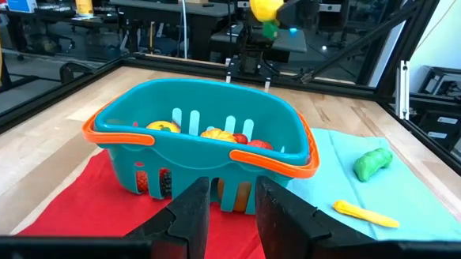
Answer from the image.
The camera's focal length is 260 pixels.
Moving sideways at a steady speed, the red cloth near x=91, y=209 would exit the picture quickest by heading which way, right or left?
left
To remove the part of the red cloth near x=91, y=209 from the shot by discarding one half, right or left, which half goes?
left
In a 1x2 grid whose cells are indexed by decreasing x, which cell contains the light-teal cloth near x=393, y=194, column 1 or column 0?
column 0
